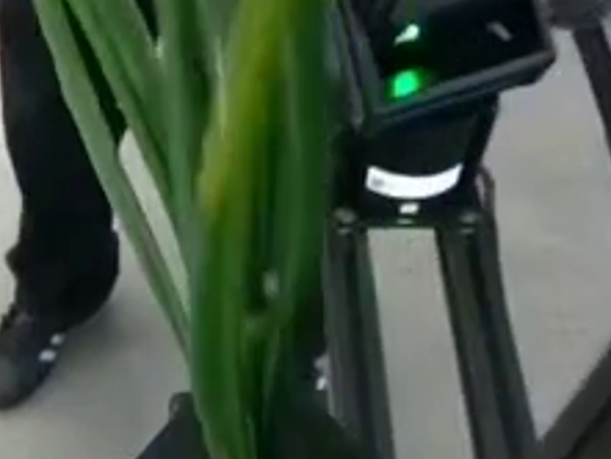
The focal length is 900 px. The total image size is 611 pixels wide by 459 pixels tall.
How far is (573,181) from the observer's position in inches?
66.92

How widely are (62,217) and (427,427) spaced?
2.788 ft

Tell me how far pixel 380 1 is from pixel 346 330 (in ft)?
0.451

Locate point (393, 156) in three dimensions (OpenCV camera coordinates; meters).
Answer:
(0.035, -0.031, 0.394)

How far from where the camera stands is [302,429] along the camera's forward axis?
9.3cm

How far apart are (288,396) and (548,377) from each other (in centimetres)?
139.3

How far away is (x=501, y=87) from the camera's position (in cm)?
37.8

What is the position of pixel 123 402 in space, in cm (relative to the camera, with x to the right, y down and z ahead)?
(-27.8, 26.1, 132.2)

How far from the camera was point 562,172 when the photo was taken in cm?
171.2

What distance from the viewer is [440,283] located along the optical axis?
0.423 m

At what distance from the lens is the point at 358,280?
41.0 centimetres

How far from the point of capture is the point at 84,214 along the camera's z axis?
1.145 m

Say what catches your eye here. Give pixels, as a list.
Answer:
- green flower stems (236, 100)

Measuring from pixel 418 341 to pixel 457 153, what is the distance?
83mm

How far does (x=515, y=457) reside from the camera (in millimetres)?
360
